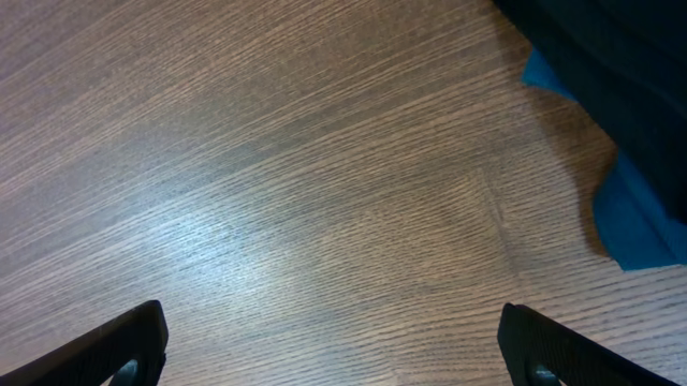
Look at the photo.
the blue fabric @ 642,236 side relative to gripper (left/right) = Right.
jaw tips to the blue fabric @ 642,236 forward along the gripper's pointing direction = 0.05 meters.
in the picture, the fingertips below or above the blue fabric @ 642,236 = Below.
